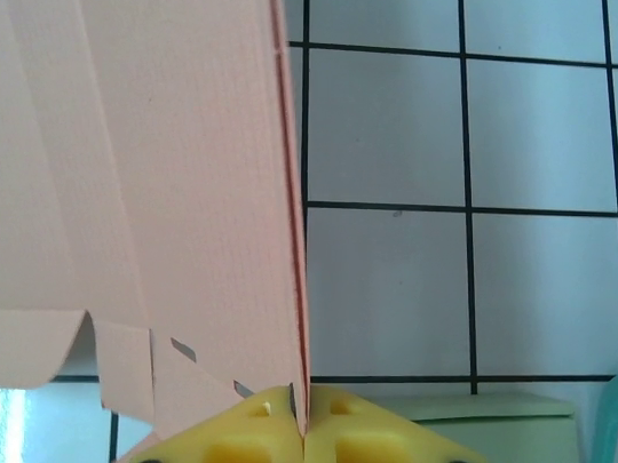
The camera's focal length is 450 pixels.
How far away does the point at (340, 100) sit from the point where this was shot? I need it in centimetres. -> 28 centimetres, roughly.
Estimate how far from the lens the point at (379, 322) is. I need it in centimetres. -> It's 26 centimetres away.
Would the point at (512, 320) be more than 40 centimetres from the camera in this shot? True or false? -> false
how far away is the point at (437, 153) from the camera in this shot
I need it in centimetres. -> The point at (437, 153) sits about 28 centimetres away.
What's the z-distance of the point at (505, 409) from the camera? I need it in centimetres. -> The point at (505, 409) sits about 22 centimetres away.
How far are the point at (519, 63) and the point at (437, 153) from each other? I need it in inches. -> 3 inches
